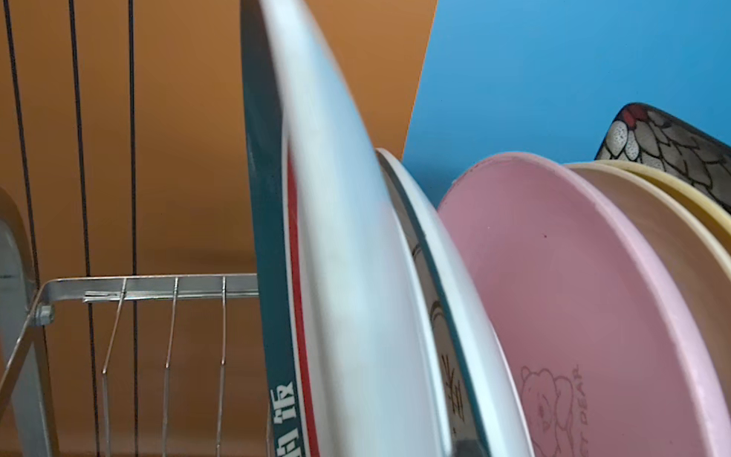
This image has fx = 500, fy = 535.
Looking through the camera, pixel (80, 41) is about 36.1 centimeters away.
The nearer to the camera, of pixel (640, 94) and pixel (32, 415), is pixel (32, 415).
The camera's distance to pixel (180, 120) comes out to 39.2 centimeters.
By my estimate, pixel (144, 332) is 49.8 centimeters from the camera.
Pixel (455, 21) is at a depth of 35.6 centimeters.
